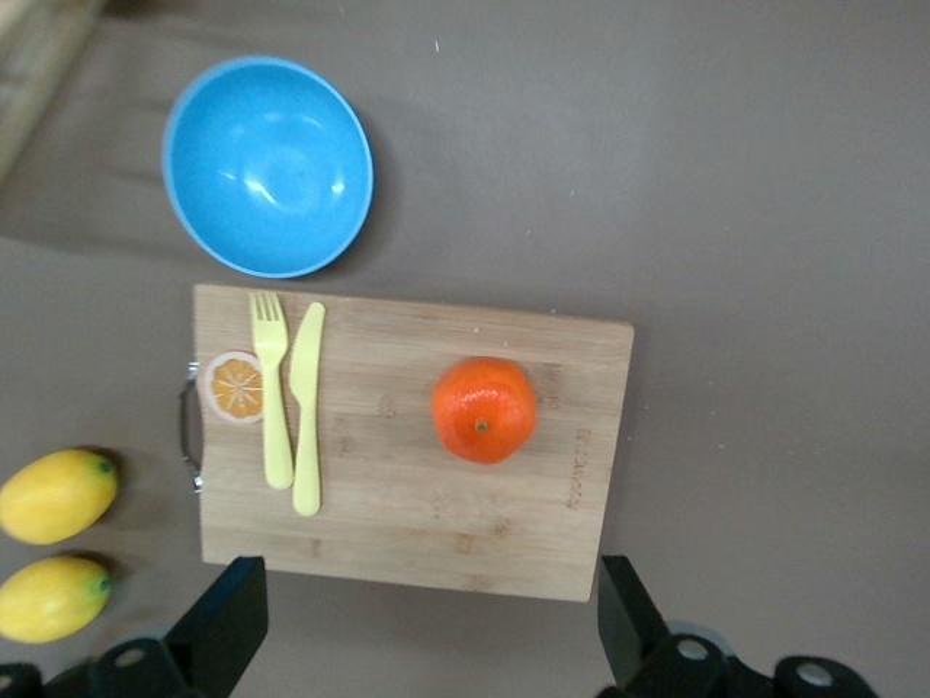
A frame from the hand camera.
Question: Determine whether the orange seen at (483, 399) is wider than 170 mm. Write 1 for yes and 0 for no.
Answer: 0

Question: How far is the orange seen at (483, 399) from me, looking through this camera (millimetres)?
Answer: 372 mm.

